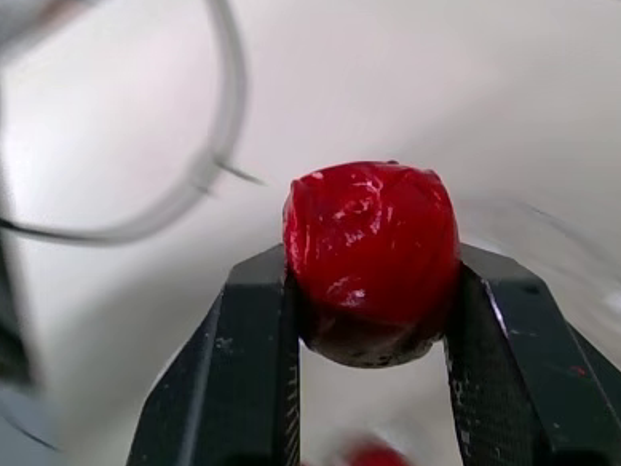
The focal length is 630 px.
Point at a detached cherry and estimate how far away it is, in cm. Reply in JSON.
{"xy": [372, 230], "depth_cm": 8.0}
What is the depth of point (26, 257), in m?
0.49
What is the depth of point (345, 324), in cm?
7.9
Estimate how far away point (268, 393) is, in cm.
6.3
